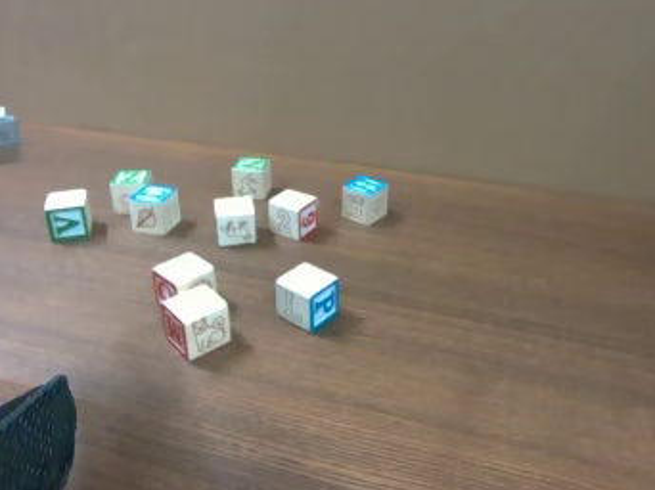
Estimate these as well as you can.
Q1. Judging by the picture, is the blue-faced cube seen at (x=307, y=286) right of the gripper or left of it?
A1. left

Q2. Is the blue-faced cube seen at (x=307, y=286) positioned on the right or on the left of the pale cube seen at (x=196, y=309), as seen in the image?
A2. right

